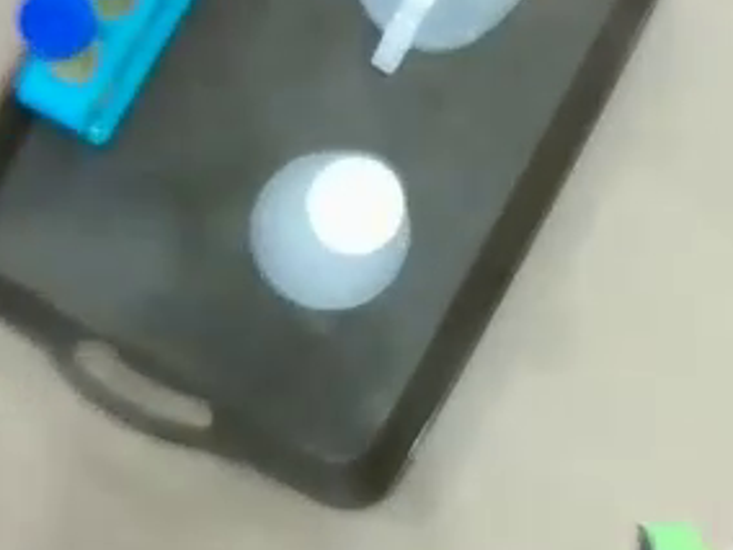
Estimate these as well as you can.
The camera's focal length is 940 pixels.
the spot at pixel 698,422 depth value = 53.8 centimeters
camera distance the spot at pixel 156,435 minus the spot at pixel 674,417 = -7.1 centimeters
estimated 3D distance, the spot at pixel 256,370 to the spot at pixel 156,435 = 6.8 centimeters
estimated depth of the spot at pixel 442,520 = 51.8 centimeters
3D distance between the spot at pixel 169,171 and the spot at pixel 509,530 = 27.9 centimeters
